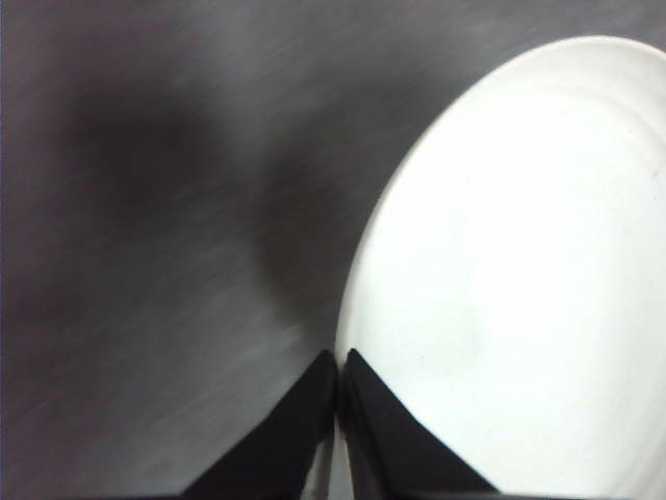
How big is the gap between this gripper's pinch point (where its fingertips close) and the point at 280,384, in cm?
14.4

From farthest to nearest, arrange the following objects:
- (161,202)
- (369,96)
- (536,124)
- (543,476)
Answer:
(369,96) → (161,202) → (543,476) → (536,124)

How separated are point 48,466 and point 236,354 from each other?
9.6 centimetres

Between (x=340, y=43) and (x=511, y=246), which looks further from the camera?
(x=340, y=43)

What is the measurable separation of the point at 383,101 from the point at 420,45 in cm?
5.7

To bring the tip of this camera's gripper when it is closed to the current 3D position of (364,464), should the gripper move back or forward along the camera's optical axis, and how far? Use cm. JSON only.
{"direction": "back", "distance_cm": 3.4}

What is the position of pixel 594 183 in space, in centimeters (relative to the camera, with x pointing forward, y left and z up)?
(17.4, -9.3, 2.4)

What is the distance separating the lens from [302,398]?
95 millimetres

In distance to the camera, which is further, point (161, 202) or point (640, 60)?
point (161, 202)

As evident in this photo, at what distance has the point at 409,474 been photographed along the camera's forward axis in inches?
2.79

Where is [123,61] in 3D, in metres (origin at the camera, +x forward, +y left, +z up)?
(0.265, 0.121, 0.105)

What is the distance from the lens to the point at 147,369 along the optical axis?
0.779 feet

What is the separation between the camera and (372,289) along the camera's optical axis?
0.132 meters

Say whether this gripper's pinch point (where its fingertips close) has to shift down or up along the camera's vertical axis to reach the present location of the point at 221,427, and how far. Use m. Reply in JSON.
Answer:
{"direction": "down", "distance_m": 0.061}

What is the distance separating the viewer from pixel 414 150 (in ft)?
0.423

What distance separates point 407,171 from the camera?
129 mm

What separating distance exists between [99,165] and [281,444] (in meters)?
0.221

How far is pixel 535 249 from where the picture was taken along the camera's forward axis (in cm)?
16.2

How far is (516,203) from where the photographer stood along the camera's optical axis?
0.157 metres

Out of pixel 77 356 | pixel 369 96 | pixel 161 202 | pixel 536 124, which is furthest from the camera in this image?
pixel 369 96

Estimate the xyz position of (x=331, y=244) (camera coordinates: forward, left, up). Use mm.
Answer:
(282, 6, 4)

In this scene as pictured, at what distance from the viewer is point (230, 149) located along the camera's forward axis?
27.5cm

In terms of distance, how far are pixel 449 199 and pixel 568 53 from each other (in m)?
0.056

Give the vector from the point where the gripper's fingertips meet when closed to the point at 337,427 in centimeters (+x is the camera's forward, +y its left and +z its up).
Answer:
(-1.2, 0.2, -1.2)

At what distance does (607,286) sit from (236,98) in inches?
8.62

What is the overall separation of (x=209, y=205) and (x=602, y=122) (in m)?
0.192

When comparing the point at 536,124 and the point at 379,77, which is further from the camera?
the point at 379,77
